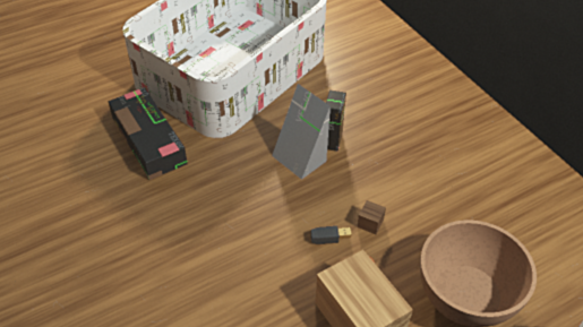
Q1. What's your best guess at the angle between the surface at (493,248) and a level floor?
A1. 71°

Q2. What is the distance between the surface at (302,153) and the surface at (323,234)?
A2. 9.6 centimetres

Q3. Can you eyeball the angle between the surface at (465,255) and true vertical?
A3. 32°

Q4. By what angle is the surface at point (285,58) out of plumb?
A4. 0°

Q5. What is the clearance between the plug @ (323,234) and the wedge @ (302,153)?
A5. 7.1 centimetres

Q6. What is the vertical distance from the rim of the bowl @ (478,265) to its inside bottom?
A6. 4.4 centimetres

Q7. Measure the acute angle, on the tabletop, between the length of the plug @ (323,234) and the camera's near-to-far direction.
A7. 83°

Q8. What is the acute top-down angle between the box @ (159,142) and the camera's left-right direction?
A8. 59°

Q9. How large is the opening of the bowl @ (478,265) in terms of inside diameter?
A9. 8.9 centimetres

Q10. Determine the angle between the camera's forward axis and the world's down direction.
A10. 42°

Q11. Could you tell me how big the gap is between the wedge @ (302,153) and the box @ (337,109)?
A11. 0.9 centimetres

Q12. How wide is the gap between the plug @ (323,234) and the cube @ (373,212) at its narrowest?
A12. 1.1 centimetres

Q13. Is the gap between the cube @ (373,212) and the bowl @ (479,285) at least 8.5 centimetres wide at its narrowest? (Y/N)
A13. N

